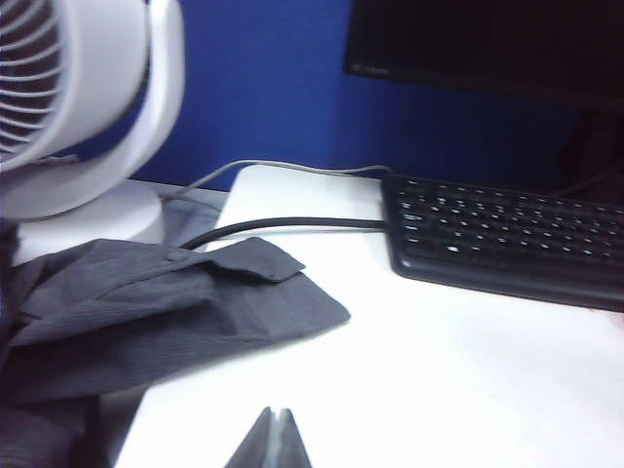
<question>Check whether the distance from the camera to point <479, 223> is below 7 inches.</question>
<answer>no</answer>
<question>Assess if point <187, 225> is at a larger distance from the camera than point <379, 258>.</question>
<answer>yes</answer>
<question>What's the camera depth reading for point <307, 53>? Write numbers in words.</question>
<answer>nineteen inches</answer>
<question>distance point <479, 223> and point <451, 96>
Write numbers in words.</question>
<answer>seven inches</answer>
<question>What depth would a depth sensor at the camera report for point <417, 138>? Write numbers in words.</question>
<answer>twenty-one inches</answer>
